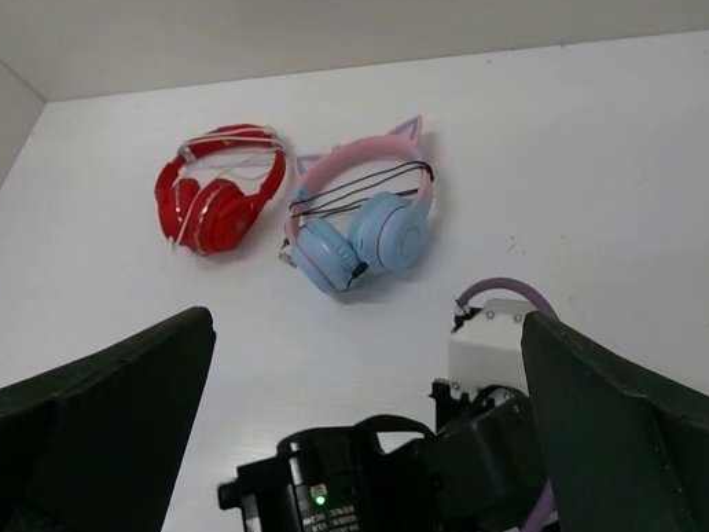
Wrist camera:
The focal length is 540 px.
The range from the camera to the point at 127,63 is 0.837m.
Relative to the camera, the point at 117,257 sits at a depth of 0.736m.
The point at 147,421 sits 0.113m from the camera.
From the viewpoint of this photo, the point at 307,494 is 0.257m away.
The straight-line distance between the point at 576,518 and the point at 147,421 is 0.089m.
